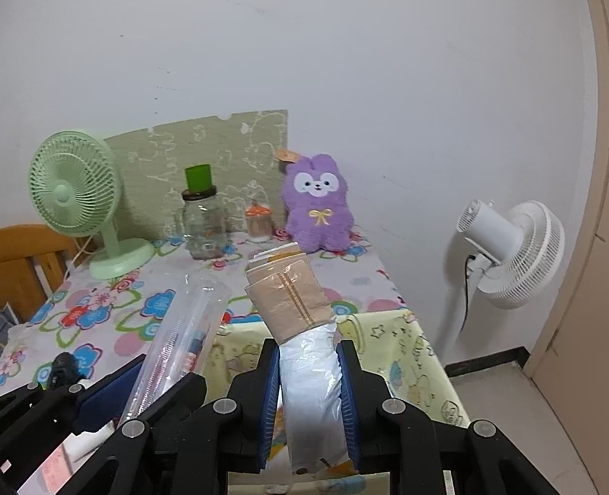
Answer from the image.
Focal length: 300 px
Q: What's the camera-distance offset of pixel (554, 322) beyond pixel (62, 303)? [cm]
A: Just about 43.0 cm.
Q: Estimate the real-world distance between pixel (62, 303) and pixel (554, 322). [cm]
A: Estimated: 159.8 cm.
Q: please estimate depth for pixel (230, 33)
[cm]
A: Around 52.6 cm.
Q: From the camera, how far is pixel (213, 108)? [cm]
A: Roughly 60.1 cm.
